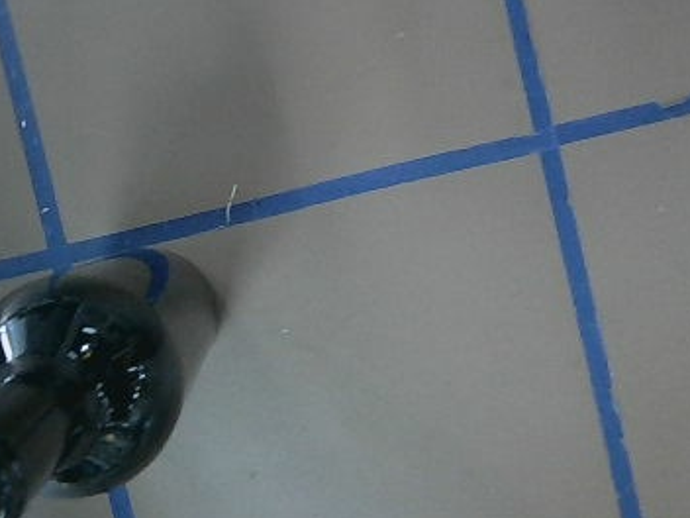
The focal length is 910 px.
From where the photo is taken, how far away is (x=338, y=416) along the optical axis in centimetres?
44.7

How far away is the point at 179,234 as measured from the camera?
1.429 feet

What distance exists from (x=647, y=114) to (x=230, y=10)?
0.204 metres

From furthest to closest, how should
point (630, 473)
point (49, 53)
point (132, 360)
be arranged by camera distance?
point (630, 473) > point (49, 53) > point (132, 360)

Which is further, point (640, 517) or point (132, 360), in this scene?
point (640, 517)

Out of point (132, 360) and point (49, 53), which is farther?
point (49, 53)

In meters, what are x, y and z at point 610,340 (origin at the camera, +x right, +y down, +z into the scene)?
(0.127, 0.039, 0.448)

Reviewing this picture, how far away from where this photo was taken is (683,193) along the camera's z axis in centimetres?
44.2

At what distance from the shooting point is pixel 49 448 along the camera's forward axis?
0.724 ft

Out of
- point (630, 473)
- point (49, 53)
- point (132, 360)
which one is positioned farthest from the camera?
point (630, 473)

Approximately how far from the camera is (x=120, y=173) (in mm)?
432

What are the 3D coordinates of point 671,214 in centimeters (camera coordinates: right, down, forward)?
(15.4, -2.1, 44.3)

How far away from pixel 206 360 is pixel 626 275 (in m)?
0.206

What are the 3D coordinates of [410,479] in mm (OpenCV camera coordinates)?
(31, 107, 451)

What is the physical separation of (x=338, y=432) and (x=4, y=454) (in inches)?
10.35

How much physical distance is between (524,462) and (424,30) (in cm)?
21.3

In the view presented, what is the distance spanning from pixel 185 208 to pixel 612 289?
0.684 ft

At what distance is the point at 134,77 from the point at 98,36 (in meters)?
0.026

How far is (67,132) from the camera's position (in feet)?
1.408

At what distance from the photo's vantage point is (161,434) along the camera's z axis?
291 mm

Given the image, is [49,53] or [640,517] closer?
[49,53]

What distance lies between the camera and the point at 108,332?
278 millimetres

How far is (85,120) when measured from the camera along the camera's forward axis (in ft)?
1.407
